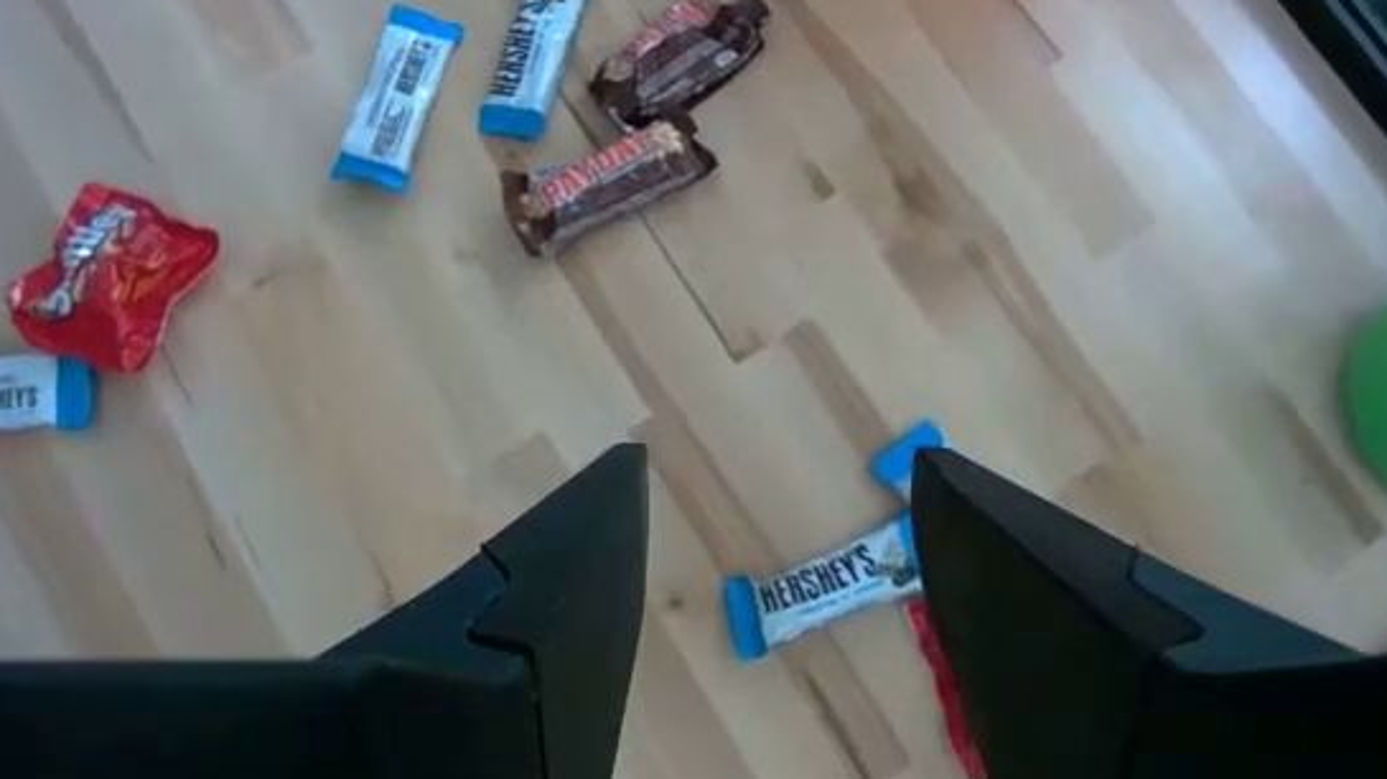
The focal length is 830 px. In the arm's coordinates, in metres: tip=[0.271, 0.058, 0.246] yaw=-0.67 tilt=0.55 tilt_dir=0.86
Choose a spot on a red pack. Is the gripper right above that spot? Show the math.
Red pack: pixel (113, 268)
Spot straight below the gripper: (733, 505)
Gap right in the picture: about -0.259 m
Gap up in the picture: about 0.093 m
Picture right, in the arm's axes = (cos(yaw), sin(yaw)) = (cos(-0.67), sin(-0.67)) = (0.784, -0.621)
Picture up, in the arm's axes = (-sin(yaw), cos(yaw)) = (0.621, 0.784)
Move = gap right * picture right + gap up * picture up = -0.259 * (0.784, -0.621) + 0.093 * (0.621, 0.784) = (-0.145, 0.234) m
Goal = tip + move = (0.271, 0.058) + (-0.145, 0.234) = (0.126, 0.292) m
Length of the move = sqrt((-0.145)^2 + 0.234^2) = 0.275 m
Lined up (within 0.02 m)? 0.275 >= 0.02, so no
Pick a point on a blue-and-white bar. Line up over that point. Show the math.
Blue-and-white bar: pixel (825, 586)
Spot straight below the gripper: (733, 505)
Gap right in the picture: about 0.038 m
Gap up in the picture: about -0.034 m
Picture right, in the arm's axes = (cos(yaw), sin(yaw)) = (cos(-0.67), sin(-0.67)) = (0.784, -0.621)
Picture up, in the arm's axes = (-sin(yaw), cos(yaw)) = (0.621, 0.784)
Move = gap right * picture right + gap up * picture up = 0.038 * (0.784, -0.621) + (-0.034) * (0.621, 0.784) = (0.009, -0.050) m
Goal = tip + move = (0.271, 0.058) + (0.009, -0.050) = (0.280, 0.008) m
Length of the move = sqrt(0.009^2 + (-0.050)^2) = 0.051 m
Lined up already (within 0.02 m)? 0.051 >= 0.02, so no
